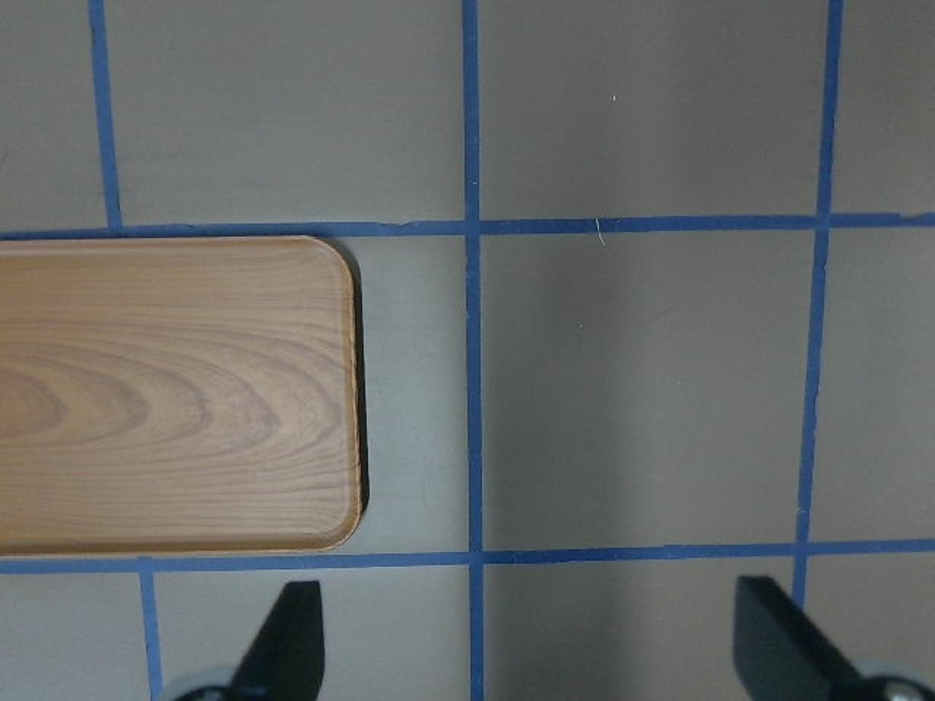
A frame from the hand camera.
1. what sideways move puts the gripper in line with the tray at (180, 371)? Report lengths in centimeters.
left: 21.6cm
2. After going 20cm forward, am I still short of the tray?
yes
